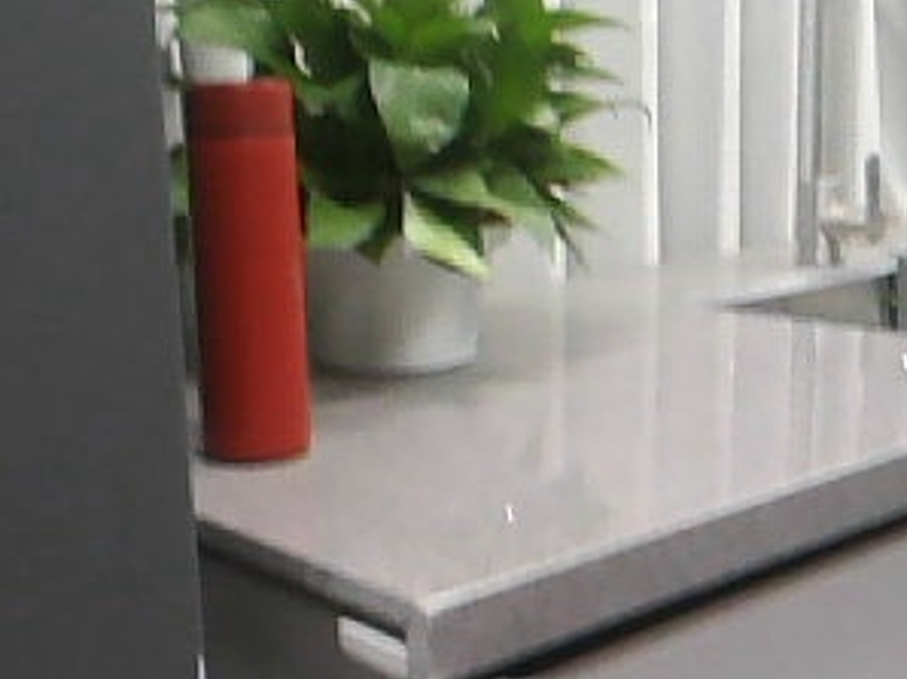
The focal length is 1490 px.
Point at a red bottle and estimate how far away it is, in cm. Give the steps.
Position in the image: (251, 263)
Edges: (239, 81), (261, 460)
Size in pixels = √((261 - 239)² + (460 - 81)²) = 380 px
Real size ≈ 23.6 cm
Distance = focal length × real size / size in pixels = 1490 × 23.6 / 380 = 92.5 cm
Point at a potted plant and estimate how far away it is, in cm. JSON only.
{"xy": [391, 108], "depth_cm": 104.1}
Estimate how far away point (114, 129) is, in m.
0.534
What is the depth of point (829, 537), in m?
0.909
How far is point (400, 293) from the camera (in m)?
1.174
